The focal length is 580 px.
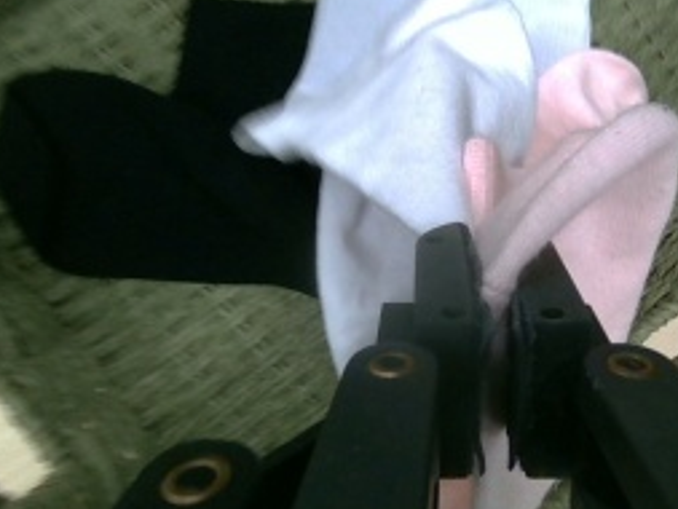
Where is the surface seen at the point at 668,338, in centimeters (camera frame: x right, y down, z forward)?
(15.8, 4.1, 26.0)

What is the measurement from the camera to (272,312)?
25.3 cm

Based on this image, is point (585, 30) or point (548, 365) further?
point (585, 30)

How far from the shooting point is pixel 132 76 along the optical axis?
0.824ft

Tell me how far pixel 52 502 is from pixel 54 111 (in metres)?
0.139

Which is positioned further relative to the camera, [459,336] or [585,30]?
[585,30]

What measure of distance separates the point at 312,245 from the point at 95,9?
0.134m

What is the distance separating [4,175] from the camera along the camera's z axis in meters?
0.235

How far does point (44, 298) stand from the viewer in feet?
0.820

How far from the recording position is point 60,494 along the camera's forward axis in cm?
17.5

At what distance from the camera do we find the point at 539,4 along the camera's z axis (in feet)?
0.800

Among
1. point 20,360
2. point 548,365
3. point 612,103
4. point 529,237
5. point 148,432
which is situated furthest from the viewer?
point 148,432

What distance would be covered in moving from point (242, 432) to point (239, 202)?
0.099 metres

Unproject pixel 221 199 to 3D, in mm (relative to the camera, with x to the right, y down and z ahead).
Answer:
(-42, -20, 221)

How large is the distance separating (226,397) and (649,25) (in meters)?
0.256

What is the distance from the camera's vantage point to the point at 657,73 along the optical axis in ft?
0.833

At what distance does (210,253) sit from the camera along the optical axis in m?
0.243
